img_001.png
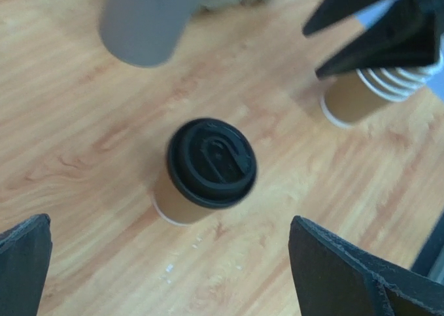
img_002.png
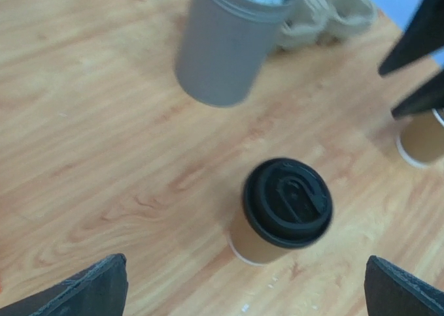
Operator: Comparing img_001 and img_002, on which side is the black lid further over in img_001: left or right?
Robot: left
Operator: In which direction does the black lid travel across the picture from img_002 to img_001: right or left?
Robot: left
